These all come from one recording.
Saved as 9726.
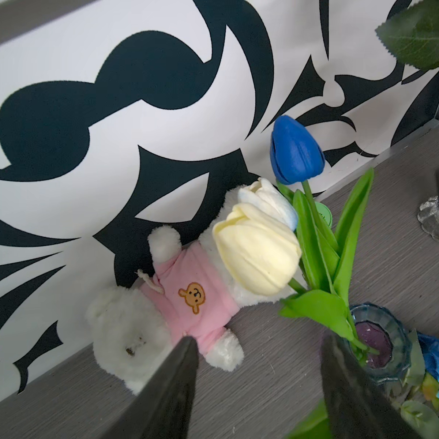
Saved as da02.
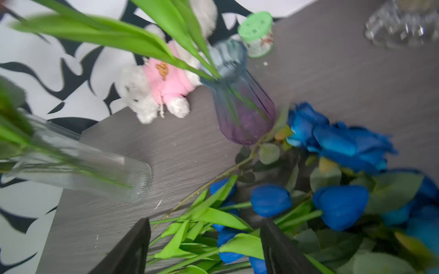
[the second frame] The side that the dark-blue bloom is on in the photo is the right.
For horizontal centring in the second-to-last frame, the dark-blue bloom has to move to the left.
